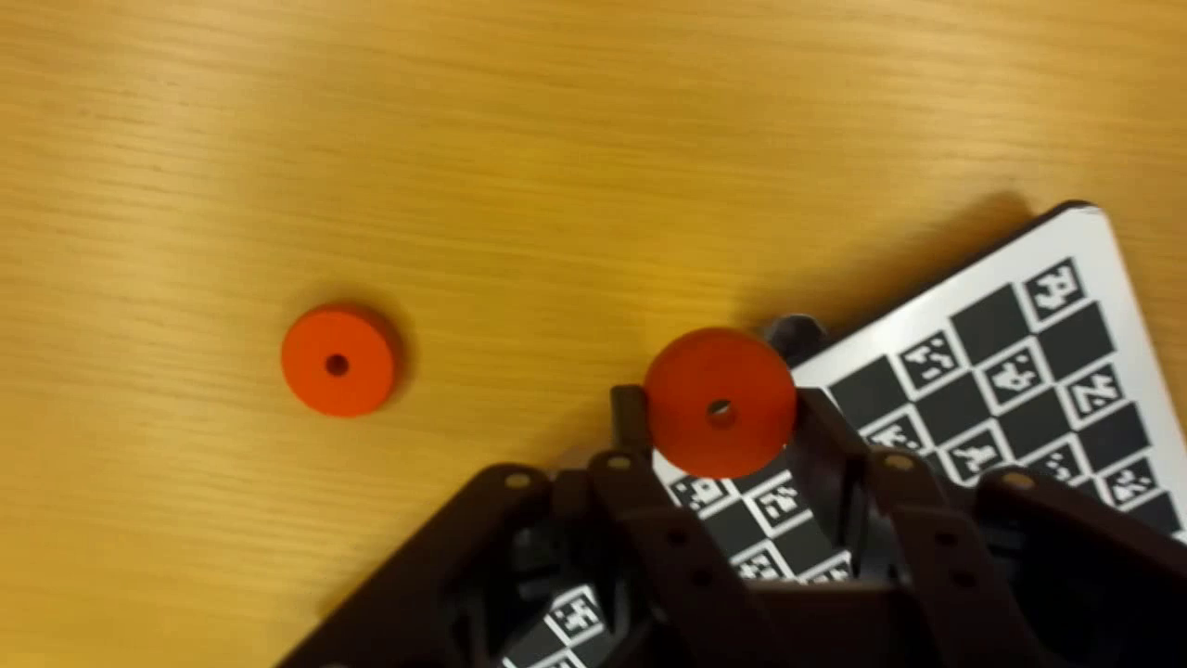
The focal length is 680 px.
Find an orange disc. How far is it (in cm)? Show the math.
Location: (719, 386)
Edges: (720, 327), (720, 477)
Size in the image = 477 - 327 = 150 px
True size: about 3.6 cm
Depth = focal length * true size / size in the image = 680 * 3.6 / 150 = 16.3 cm
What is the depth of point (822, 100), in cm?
20.1
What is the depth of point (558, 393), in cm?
22.8
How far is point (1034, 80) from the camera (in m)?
0.200
